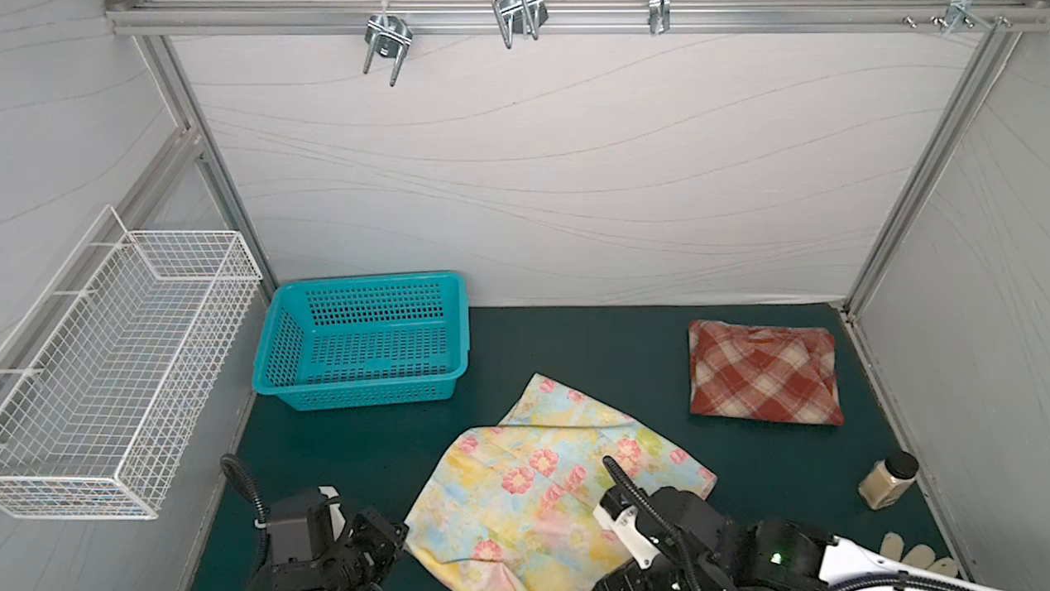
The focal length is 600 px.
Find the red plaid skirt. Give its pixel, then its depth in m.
(767, 372), 1.103 m
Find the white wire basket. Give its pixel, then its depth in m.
(98, 398), 0.701 m
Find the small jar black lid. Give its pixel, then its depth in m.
(891, 478), 0.903 m
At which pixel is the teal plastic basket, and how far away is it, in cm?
(396, 339), 118.8 cm
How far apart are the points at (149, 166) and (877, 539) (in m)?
1.213
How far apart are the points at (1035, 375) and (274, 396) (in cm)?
114.0
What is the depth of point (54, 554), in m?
0.688
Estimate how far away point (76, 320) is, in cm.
68.8
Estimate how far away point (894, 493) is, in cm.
92.8
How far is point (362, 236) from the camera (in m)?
1.133
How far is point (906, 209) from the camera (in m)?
1.078
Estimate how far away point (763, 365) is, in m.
1.114
